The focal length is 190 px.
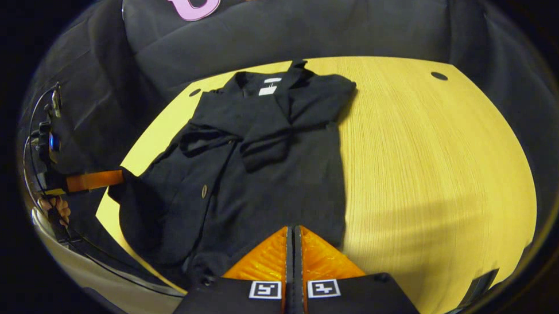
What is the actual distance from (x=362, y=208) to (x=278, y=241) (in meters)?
0.114

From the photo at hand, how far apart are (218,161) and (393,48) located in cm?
72.5

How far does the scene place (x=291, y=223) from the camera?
0.193m

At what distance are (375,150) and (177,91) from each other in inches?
42.64

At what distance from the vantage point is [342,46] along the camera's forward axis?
22.19 inches

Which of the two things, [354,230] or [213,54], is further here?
[213,54]

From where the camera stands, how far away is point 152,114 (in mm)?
960

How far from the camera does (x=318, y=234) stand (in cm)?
17.6

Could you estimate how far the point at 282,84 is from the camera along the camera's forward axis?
0.404 m

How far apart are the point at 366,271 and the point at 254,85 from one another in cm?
53.4

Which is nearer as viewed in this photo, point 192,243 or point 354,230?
point 354,230

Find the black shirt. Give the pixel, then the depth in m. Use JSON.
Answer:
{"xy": [263, 173], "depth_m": 0.251}

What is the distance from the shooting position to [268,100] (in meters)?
0.321

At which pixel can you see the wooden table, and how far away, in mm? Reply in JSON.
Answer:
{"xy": [429, 173], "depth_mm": 183}

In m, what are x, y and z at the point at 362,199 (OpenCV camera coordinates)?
(0.093, 0.053, 0.192)

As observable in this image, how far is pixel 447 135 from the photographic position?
21.1 cm

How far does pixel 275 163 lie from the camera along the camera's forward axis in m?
0.258

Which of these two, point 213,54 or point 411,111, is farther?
point 213,54

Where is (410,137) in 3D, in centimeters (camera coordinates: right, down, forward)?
(19.3, -3.6, 23.1)
